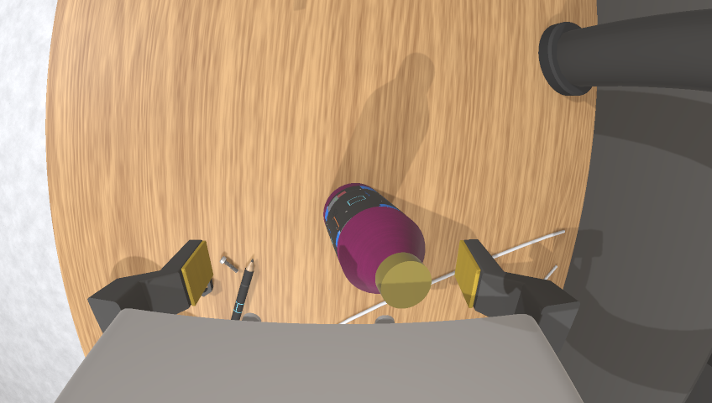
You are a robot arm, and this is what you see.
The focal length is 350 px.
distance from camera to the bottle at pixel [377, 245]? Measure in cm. Relative to the camera, the bottle at pixel [377, 245] sits at a depth of 20.7 centimeters.
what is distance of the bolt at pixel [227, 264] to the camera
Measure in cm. The distance between the lens and the bolt at pixel [227, 264] is 31.6 centimeters.
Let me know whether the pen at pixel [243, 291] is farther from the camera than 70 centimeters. no
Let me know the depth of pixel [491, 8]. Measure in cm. The estimated depth of pixel [491, 8] from the camera is 31.3 centimeters.
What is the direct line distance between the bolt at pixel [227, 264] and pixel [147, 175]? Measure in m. Between the bolt at pixel [227, 264] and pixel [147, 175], the distance is 0.116 meters.
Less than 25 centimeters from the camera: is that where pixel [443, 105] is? no
